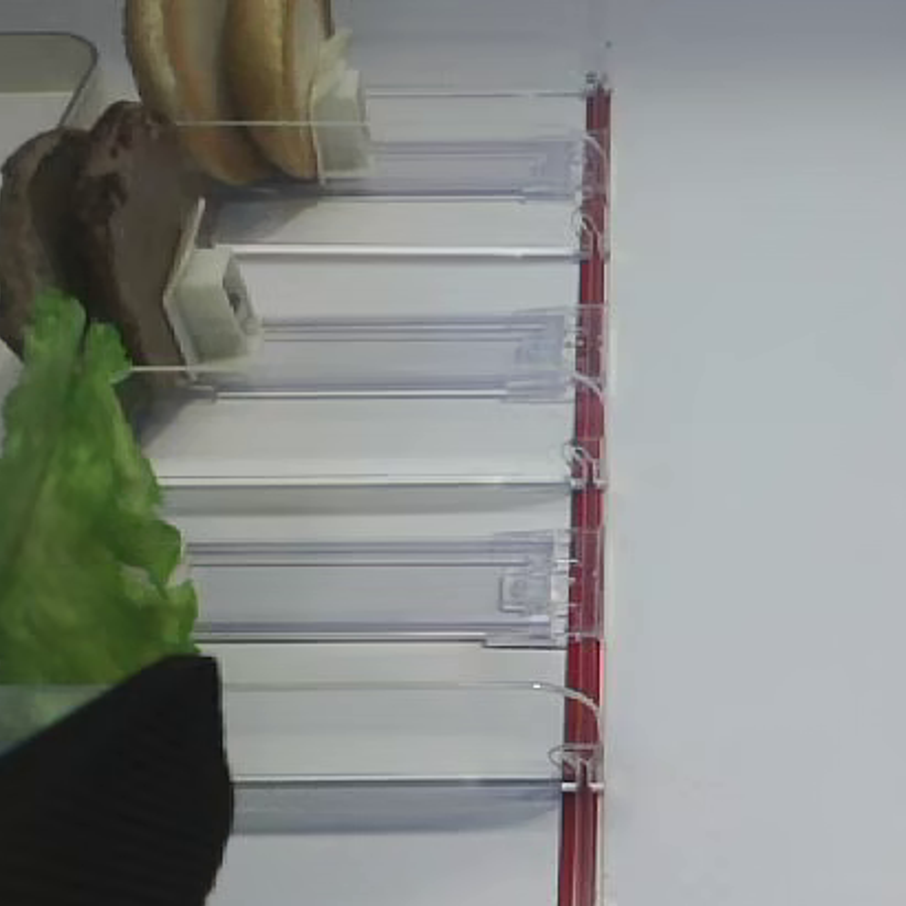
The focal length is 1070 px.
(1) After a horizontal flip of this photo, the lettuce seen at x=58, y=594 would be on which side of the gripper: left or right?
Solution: right
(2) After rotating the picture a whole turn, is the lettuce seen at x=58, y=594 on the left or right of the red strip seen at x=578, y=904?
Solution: left
